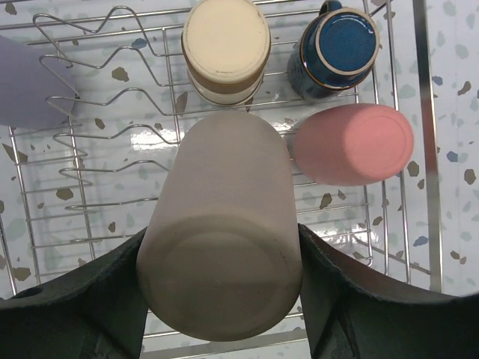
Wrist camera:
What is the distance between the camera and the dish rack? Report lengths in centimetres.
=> 32.5
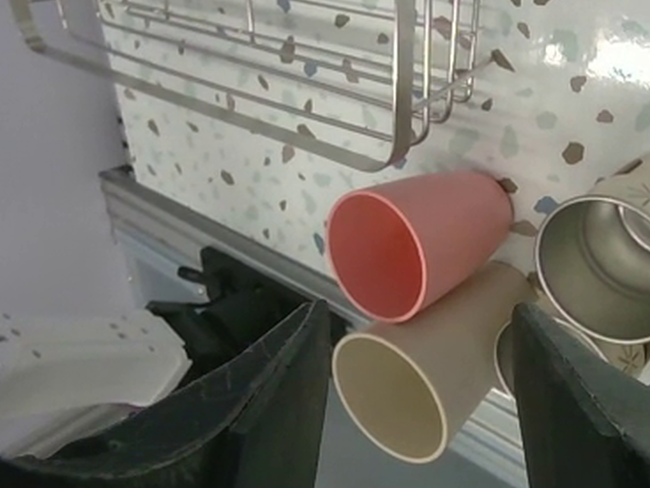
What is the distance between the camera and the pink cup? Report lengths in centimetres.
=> 37.3
